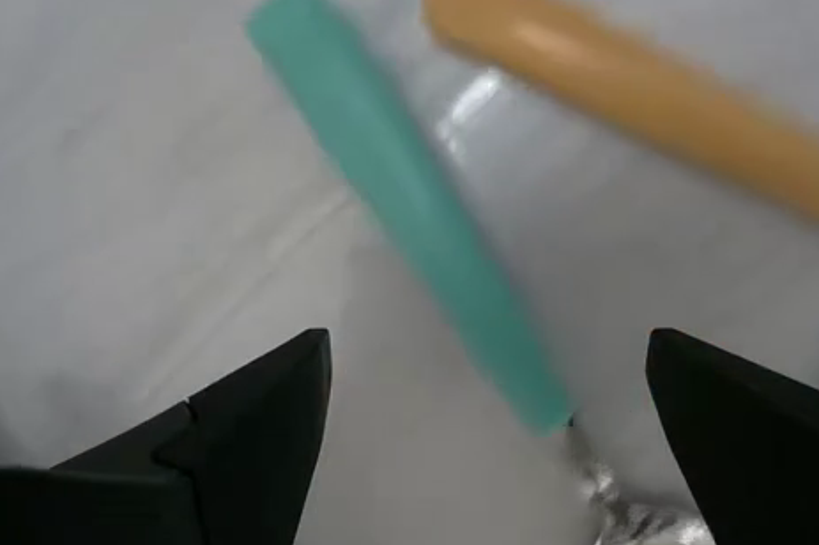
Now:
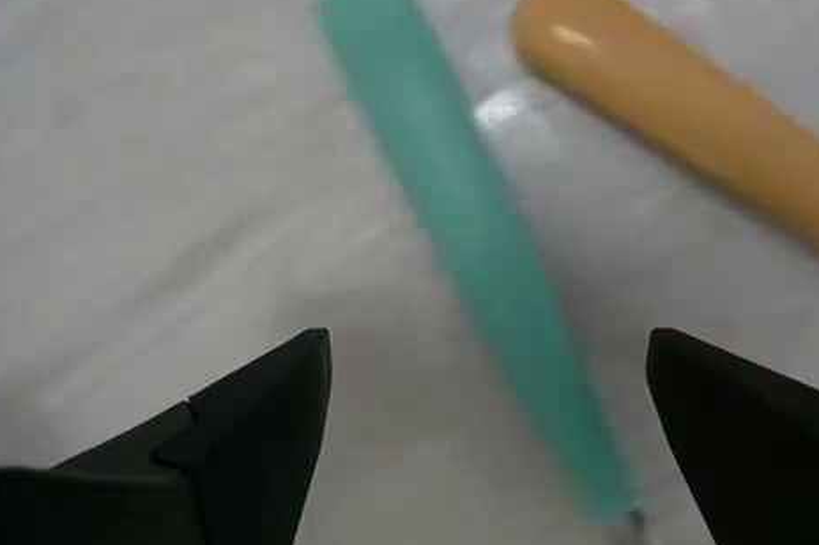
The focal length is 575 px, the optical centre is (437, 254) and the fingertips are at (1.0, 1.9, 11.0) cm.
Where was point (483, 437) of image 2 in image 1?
[459, 374]
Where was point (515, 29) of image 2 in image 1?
[427, 13]
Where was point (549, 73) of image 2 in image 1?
[466, 50]
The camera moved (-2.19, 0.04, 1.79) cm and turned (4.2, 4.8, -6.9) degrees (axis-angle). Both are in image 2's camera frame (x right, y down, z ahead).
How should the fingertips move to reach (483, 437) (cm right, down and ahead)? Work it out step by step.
Match in image 1: (459, 374)
Lens distortion: small
With the camera's turn undone = (459, 374) rotated by (-4.2, -4.8, 6.9) degrees = (393, 418)
Disparity in x = 393 - 483 = -90 px
Pixels from centre = 393 - 437 = -44 px
Depth = (focal length × move right - pixels from centre × move ahead) / disparity = (575 × (-2.19) - (-44) × 1.79) / (-90) = (-1259.25 - (-78.76)) / (-90) = -1180.49 / (-90) = 13.1 cm
Right of the camera = (x - centre x) × depth / focal length = (483 - 437) × 13.1 / 575 = 1.0 cm
Down from the camera = (y - centre y) × depth / focal length = (437 - 254) × 13.1 / 575 = 4.2 cm
From the fingertips = (right, down, depth) - fingertips = (1.0, 4.2, 13.1) - (1.0, 1.9, 11.0) = (0.0, 2.3, 2.1) cm
Would closing now pinch that exact spot? no
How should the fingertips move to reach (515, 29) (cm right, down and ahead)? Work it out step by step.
Match in image 1: (427, 13)
Lens distortion: small
With the camera's turn undone = (427, 13) rotated by (-4.2, -4.8, 6.9) degrees = (406, 58)
Disparity in x = 406 - 515 = -109 px
Pixels from centre = 406 - 437 = -31 px
Depth = (focal length × move right - pixels from centre × move ahead) / disparity = (575 × (-2.19) - (-31) × 1.79) / (-109) = (-1259.25 - (-55.49)) / (-109) = -1203.76 / (-109) = 11.0 cm
Right of the camera = (x - centre x) × depth / focal length = (515 - 437) × 11.0 / 575 = 1.5 cm
Down from the camera = (y - centre y) × depth / focal length = (29 - 254) × 11.0 / 575 = -4.3 cm
From the fingertips = (right, down, depth) - fingertips = (1.5, -4.3, 11.0) - (1.0, 1.9, 11.0) = (0.5, -6.2, 0.0) cm
Would closing now pinch that exact spot? no
